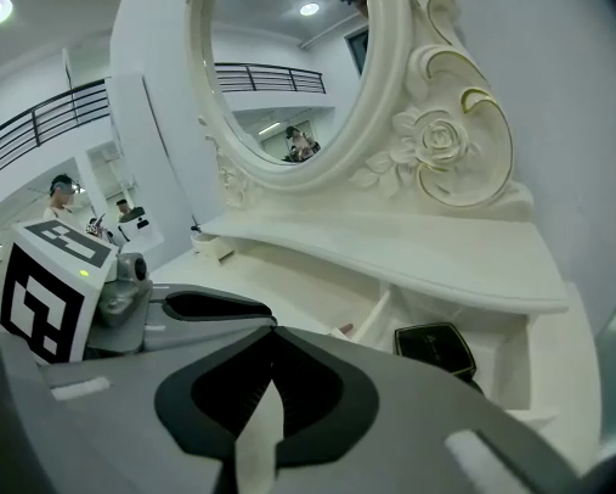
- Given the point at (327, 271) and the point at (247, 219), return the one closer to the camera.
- The point at (327, 271).
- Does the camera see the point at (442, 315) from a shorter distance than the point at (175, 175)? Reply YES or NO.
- YES.
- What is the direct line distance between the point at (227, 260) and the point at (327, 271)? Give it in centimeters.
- 27.9 centimeters.
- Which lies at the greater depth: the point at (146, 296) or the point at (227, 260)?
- The point at (227, 260).
